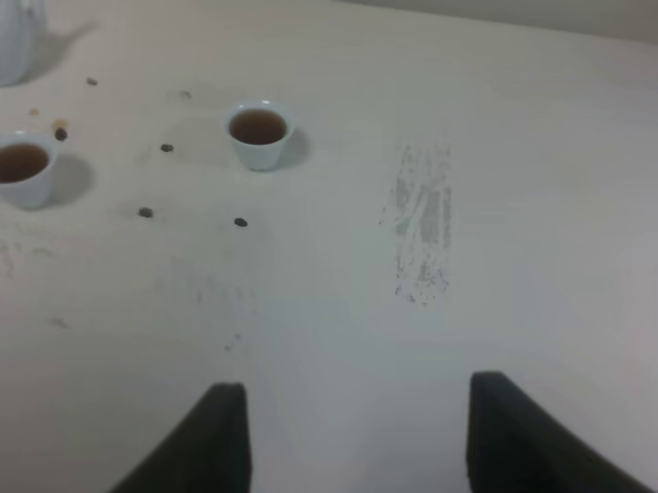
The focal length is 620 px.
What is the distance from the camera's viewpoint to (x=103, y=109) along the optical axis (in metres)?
0.529

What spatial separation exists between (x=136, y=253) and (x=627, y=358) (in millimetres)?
328

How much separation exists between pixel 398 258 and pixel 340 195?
0.239 feet

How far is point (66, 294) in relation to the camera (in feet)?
1.336

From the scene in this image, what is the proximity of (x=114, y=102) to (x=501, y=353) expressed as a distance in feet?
1.243

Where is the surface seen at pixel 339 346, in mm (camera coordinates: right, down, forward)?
(8, 60, 388)

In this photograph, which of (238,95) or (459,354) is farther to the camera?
(238,95)

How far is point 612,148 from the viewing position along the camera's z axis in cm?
51.5

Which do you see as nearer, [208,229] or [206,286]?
[206,286]

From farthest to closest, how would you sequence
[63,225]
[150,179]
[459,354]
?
[150,179], [63,225], [459,354]

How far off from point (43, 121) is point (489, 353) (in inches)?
15.65

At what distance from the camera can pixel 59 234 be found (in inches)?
17.30

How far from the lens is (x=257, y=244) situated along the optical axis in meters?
0.439

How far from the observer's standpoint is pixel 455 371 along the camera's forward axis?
38.0 cm

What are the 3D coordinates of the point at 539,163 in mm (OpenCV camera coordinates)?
(171, -70, 501)

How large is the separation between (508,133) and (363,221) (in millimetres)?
163

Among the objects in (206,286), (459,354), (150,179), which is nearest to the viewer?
(459,354)

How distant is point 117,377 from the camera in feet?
1.216

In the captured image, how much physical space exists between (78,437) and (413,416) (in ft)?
0.619

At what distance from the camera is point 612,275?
0.430 metres

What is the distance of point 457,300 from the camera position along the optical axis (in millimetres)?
414

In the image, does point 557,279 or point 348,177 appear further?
point 348,177

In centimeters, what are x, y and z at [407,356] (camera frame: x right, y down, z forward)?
(5.0, 6.6, 38.5)
